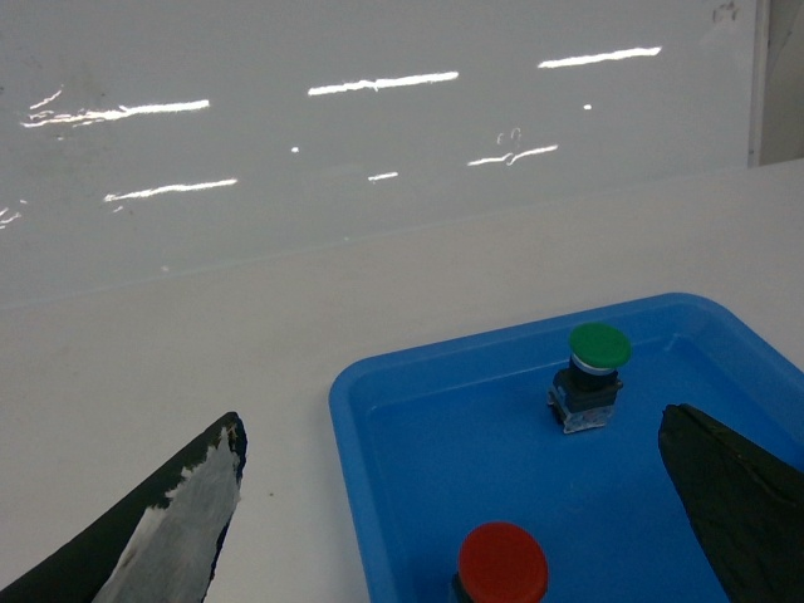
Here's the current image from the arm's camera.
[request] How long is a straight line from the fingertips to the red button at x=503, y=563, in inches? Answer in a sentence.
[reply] Right now, the red button at x=503, y=563 is 5.6 in from the gripper tips.
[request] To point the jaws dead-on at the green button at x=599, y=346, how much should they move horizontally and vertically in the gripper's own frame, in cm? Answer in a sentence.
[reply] The alignment correction needed for the green button at x=599, y=346 in the end effector's frame is 10.5 cm to the right and 10.6 cm down.
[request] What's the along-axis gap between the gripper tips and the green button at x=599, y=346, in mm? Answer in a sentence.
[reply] The remaining forward travel before the fingers are even with the green button at x=599, y=346 is 181 mm.
